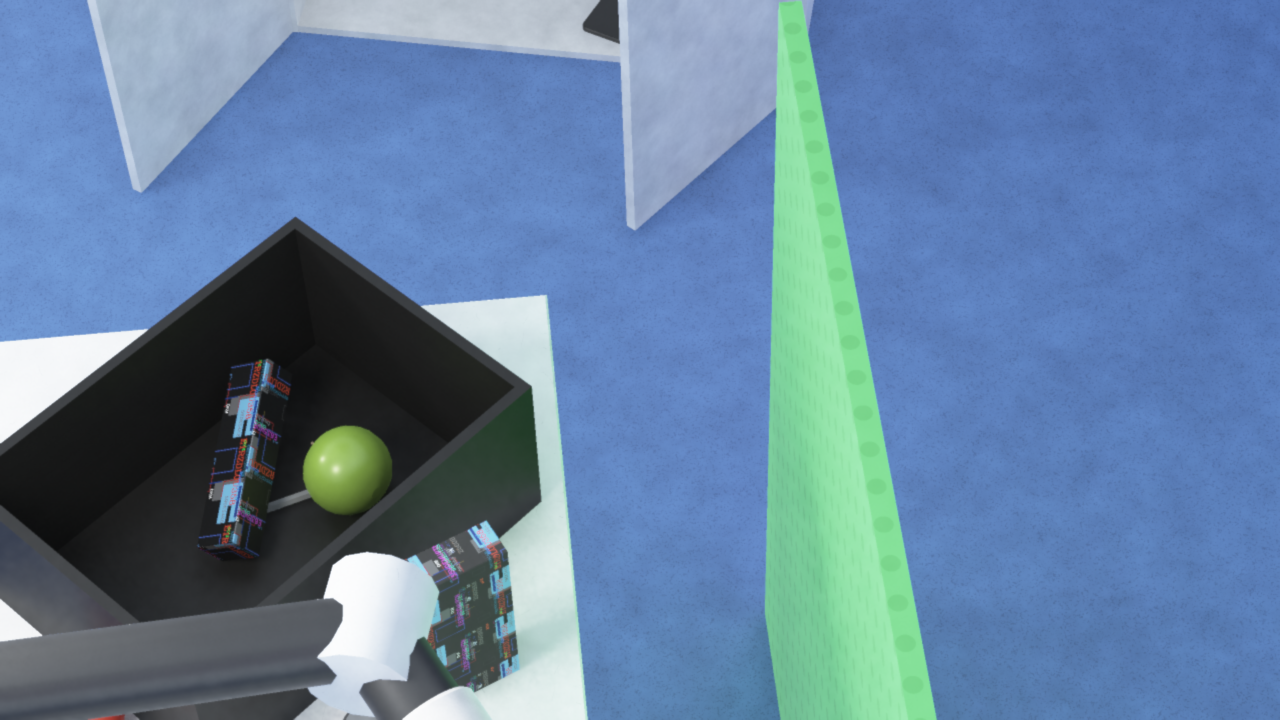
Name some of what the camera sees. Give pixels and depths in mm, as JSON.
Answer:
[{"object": "box", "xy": [472, 607], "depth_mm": 2323}]

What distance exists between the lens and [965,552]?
323.7cm

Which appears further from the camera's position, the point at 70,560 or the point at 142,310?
the point at 142,310

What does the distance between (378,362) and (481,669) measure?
34.2 centimetres

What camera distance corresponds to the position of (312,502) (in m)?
2.549

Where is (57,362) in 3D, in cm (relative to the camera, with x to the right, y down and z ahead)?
(-55.8, 0.2, 266.3)

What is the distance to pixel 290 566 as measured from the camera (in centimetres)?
250.4

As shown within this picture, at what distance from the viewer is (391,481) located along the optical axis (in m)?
2.562

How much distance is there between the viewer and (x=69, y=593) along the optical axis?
7.623ft

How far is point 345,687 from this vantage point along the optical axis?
1937 millimetres

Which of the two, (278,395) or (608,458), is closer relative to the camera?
(278,395)

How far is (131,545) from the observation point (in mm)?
2523

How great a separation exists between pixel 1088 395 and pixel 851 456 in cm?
124.7

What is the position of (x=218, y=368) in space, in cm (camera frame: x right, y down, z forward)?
(-38.8, 0.8, 256.2)

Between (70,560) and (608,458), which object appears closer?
(70,560)

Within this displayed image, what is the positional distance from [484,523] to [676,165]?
131.4cm

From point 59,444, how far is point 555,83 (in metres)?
1.425

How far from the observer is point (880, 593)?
6.822 ft
